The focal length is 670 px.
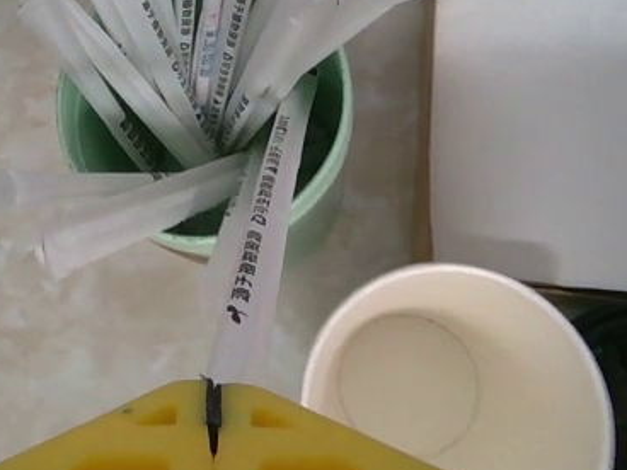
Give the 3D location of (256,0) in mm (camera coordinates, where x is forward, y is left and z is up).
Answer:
(234, 20, 84)

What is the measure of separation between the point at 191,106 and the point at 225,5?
50 mm

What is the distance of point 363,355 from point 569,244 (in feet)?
0.375

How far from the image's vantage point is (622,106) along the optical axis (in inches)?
13.81

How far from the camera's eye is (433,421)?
0.313 meters

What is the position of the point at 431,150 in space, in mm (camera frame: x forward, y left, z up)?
(350, -59, 43)

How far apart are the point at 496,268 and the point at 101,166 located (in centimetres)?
19.6

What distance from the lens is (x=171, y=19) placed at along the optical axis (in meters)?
0.242

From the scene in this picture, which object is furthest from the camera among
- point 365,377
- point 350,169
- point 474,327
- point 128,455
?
point 350,169

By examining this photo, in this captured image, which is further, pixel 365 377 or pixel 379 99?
pixel 379 99

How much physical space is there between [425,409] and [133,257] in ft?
0.569

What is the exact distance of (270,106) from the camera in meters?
0.245

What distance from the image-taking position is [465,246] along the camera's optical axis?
1.130 feet

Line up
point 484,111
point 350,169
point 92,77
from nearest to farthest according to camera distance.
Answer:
1. point 92,77
2. point 484,111
3. point 350,169

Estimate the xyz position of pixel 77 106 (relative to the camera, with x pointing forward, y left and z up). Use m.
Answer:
(0.237, 0.087, 0.048)

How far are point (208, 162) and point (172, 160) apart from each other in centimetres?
3.5

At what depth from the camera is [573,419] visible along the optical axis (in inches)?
8.79

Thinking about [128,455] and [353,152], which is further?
[353,152]

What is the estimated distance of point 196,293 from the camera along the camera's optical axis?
1.220ft

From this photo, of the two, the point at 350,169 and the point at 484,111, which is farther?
the point at 350,169

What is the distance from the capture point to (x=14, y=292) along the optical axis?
14.68 inches

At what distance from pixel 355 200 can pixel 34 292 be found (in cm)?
19.0

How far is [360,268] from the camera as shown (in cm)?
37.2
